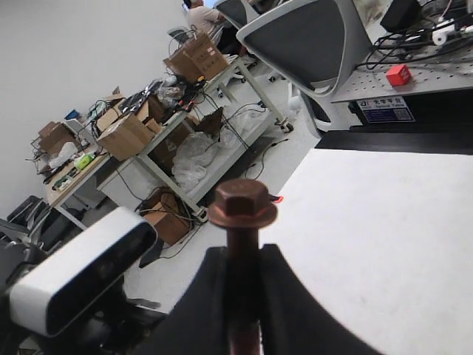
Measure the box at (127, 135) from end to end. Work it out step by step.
Real size: about 29.4 cm
Opposite edges: (110, 153), (141, 122)
Apparent size = sqrt((141 - 110)^2 + (153 - 122)^2) = 44 px
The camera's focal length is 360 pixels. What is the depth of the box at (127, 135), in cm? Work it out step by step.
Distance = focal length * real size / apparent size = 360 * 29.4 / 44 = 240.5 cm
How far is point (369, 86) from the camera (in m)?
0.823
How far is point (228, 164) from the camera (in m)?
2.574
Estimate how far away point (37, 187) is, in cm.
369.3
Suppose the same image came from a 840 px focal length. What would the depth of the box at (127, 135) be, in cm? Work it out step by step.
Distance = focal length * real size / apparent size = 840 * 29.4 / 44 = 561.3 cm
